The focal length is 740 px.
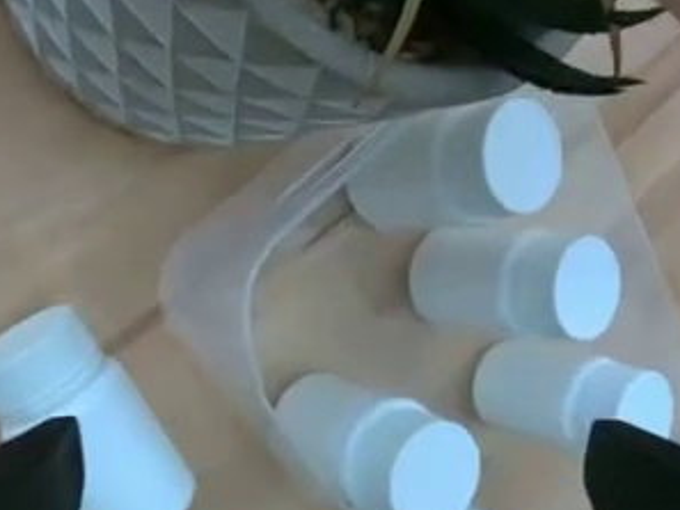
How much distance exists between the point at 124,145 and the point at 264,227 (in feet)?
0.20

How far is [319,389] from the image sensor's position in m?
0.28

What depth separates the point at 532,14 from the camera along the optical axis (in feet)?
0.55

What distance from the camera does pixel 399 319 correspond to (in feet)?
1.05

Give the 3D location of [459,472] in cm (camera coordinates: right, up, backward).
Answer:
(3.8, -7.1, -23.9)

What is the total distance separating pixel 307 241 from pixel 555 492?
192 millimetres

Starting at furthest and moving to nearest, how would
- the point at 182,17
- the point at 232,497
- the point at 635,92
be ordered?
1. the point at 635,92
2. the point at 232,497
3. the point at 182,17

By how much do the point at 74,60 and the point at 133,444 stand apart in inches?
4.35

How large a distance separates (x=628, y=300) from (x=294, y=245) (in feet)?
0.67

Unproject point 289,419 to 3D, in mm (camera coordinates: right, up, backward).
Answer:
(-19, -62, -274)

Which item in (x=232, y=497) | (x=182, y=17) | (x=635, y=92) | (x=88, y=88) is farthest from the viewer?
(x=635, y=92)

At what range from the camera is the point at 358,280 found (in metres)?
0.31

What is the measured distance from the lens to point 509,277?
0.897 ft

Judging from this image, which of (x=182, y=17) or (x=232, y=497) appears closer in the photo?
(x=182, y=17)

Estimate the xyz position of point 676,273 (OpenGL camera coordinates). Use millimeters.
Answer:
(186, -11, -430)

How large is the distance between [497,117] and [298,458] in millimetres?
140

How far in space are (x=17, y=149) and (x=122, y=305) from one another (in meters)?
0.06

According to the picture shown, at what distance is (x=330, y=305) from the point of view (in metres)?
0.30

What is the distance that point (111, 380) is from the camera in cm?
21.4

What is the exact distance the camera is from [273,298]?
285 mm

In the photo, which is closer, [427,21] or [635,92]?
[427,21]

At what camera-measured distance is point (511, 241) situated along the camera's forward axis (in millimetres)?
279
